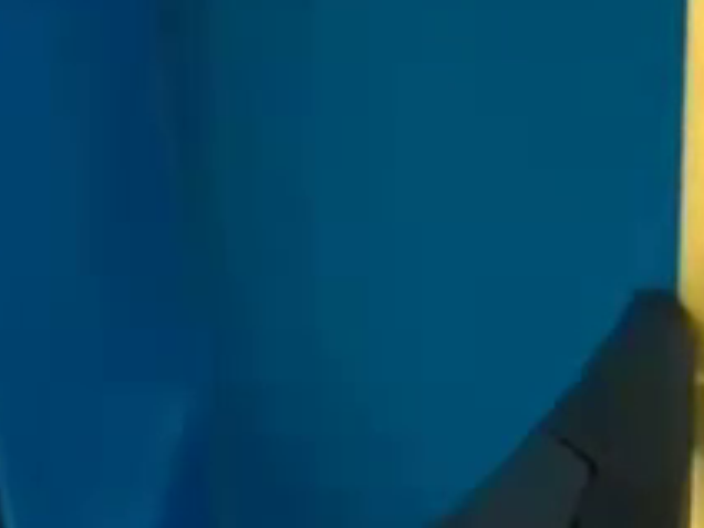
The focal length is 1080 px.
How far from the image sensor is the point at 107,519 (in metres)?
0.270

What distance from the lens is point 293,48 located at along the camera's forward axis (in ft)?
0.873

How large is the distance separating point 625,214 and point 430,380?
0.067 meters

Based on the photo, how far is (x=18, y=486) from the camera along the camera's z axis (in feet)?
0.798

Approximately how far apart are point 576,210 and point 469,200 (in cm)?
2.6

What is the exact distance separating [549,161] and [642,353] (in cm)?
17.0

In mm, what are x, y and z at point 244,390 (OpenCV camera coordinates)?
(-25, 32, 298)

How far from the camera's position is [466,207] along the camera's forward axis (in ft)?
0.863

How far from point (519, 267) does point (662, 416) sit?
0.619ft

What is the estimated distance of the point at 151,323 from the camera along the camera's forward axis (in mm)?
280

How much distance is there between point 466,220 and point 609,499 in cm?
20.1

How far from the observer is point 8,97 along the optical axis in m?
0.230

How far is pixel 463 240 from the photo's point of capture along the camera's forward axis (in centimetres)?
26.6

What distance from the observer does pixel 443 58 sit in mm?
254

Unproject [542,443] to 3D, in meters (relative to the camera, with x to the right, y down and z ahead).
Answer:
(0.013, 0.012, 0.073)

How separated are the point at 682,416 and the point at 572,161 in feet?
0.587

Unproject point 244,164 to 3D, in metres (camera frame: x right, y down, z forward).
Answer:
(-0.025, -0.025, 0.280)

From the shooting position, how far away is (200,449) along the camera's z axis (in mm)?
301
